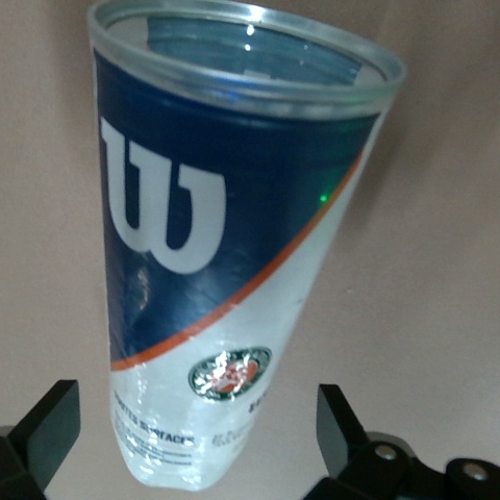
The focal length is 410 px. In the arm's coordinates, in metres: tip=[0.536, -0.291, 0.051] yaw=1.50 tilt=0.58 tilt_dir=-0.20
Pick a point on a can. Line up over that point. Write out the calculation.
Can: at (243, 111)
Going straight down, the gripper lands at: (198, 407)
Error right in the image ≈ 0.017 m
Error up in the image ≈ 0.126 m
Image right, in the arm's axes = (cos(yaw), sin(yaw)) = (cos(1.50), sin(1.50)) = (0.071, 0.997)
Image up, in the arm's axes = (-sin(yaw), cos(yaw)) = (-0.997, 0.071)
Move = error right · image right + error up · image up = 0.017 · (0.071, 0.997) + 0.126 · (-0.997, 0.071) = (-0.124, 0.026) m
Target = tip + move = (0.536, -0.291) + (-0.124, 0.026) = (0.412, -0.265) m
Distance to move = √((-0.124)² + 0.026²) = 0.127 m
Lined up already (within 0.02 m)? 0.127 ≥ 0.02, so no
